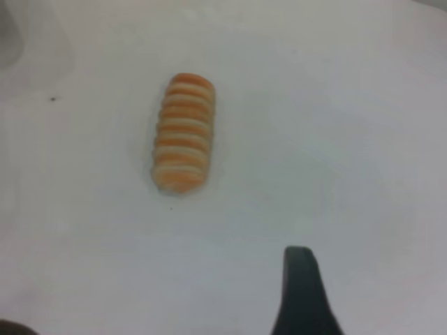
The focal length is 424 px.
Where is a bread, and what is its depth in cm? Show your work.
Location: (184, 133)
Opposite edges: (177, 193), (192, 73)
Apparent size = √((192 − 177)² + (193 − 73)²) = 121 px
Actual size ≈ 14.2 cm
Distance from the camera = focal length × actual size / apparent size = 424 × 14.2 / 121 = 49.8 cm
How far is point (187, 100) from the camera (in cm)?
47.2
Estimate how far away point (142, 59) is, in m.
0.534
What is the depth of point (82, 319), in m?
0.403
